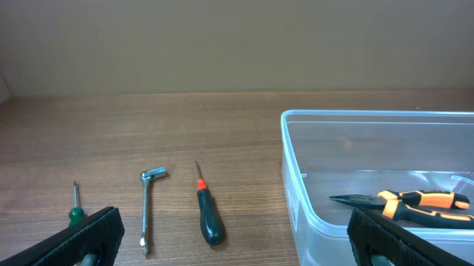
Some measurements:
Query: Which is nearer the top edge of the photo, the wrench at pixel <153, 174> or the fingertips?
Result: the wrench at pixel <153, 174>
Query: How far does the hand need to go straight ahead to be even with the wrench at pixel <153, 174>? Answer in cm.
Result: 21.6cm
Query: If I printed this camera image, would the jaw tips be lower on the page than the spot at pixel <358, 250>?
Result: no
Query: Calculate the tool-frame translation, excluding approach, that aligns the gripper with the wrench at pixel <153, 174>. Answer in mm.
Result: left: 122mm; down: 134mm
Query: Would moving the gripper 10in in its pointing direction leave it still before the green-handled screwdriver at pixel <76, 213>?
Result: no
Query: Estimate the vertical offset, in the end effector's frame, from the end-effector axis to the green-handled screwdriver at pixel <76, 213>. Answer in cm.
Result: down: 13.8cm
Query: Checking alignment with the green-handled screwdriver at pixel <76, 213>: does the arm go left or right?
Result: left
